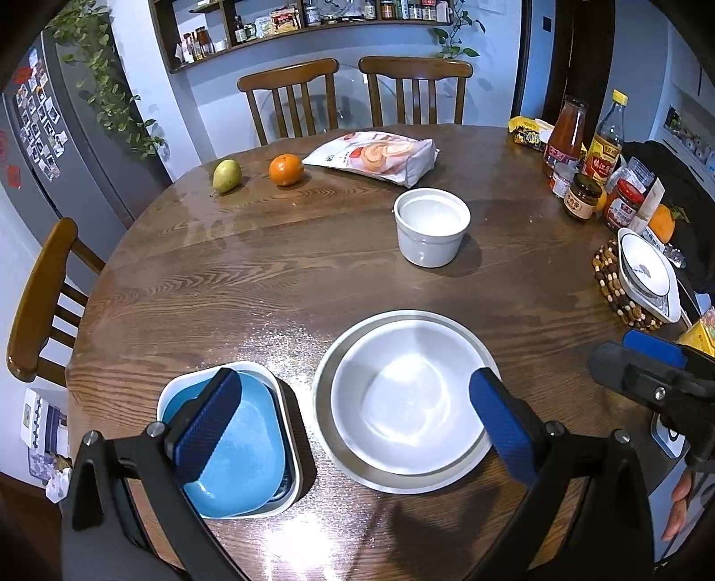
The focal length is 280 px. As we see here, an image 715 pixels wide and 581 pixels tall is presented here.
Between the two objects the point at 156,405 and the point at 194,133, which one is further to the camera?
the point at 194,133

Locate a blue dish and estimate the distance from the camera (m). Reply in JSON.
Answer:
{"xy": [241, 452], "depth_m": 0.202}

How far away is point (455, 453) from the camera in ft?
0.52

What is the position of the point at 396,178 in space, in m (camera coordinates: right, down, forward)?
(0.055, -0.171, 0.385)

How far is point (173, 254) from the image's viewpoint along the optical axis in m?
0.38

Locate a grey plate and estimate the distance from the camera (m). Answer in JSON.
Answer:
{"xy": [325, 429], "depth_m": 0.175}

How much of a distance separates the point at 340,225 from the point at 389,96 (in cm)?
120.7

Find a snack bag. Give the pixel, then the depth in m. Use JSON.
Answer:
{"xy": [375, 156], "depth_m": 0.392}

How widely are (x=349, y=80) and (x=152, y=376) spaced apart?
1.42m

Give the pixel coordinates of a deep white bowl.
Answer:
[431,233]

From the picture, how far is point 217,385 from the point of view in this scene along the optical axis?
92mm

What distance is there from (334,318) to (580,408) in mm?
291

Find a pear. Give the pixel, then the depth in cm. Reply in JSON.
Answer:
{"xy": [226, 174], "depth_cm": 43.3}

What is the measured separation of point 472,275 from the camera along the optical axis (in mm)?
307

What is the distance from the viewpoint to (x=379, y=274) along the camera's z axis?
1.046 ft

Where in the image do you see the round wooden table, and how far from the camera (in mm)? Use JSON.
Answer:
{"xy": [267, 277], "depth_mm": 331}

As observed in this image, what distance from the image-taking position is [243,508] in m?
0.15

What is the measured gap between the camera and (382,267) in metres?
0.32

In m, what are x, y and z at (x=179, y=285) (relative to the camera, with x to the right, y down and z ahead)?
(-0.263, -0.010, 0.340)

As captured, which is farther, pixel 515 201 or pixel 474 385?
pixel 515 201

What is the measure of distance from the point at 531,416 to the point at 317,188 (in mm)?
440

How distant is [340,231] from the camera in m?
0.36

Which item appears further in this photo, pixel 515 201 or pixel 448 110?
pixel 448 110
